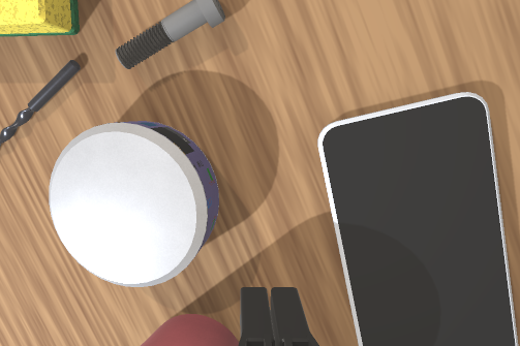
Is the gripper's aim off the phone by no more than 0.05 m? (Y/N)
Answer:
N
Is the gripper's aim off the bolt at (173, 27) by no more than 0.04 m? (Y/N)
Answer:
N
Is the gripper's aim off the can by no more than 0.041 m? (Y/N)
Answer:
N
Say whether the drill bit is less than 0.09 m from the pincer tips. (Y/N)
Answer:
N
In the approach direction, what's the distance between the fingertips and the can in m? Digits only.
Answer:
0.071
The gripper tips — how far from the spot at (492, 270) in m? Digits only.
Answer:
0.134
